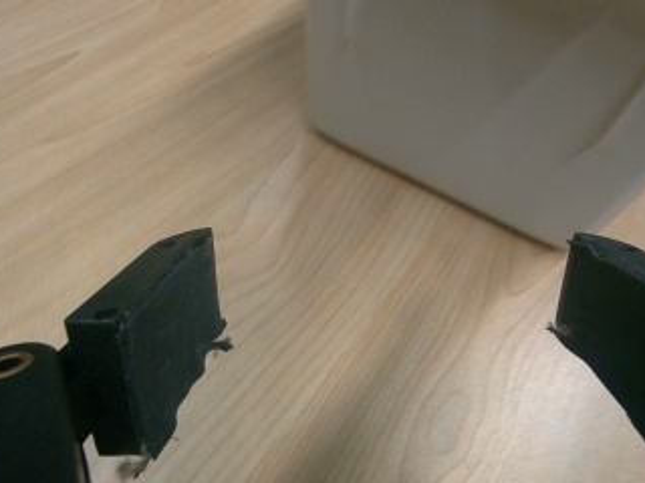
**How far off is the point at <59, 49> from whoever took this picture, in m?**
0.267 m

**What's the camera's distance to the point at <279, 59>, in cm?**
27.7 cm

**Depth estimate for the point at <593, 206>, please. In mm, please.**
174 mm

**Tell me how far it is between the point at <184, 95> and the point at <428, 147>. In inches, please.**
5.6 in

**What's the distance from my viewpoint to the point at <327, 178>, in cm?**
22.5 cm

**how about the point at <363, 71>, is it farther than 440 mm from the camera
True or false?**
false

